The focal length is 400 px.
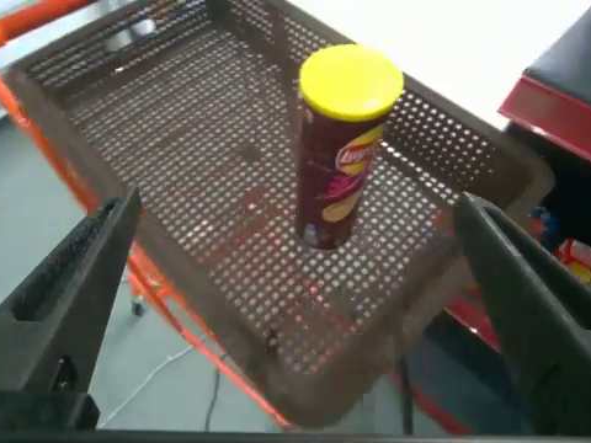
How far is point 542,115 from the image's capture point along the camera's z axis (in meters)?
0.425

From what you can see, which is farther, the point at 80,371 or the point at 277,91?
the point at 277,91

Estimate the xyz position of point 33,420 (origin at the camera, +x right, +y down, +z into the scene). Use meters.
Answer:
(-0.041, 0.031, 0.060)

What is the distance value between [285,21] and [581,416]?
0.556m

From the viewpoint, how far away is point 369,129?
0.310 m

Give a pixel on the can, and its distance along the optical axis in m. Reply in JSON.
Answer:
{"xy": [342, 148], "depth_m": 0.324}

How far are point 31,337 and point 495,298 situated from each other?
10.9 cm

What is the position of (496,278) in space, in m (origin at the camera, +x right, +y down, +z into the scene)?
(0.053, 0.015, 0.110)

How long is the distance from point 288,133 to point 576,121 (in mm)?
297

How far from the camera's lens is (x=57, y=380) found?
0.074 metres

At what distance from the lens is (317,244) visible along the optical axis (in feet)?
1.488

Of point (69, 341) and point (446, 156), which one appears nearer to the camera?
point (69, 341)

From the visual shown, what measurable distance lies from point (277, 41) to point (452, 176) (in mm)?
290

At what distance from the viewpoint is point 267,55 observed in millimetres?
562

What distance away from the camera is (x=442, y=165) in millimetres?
490

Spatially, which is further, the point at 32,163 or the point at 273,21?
the point at 32,163

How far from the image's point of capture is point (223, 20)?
1.923 ft

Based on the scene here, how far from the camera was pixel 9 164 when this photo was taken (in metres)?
1.445
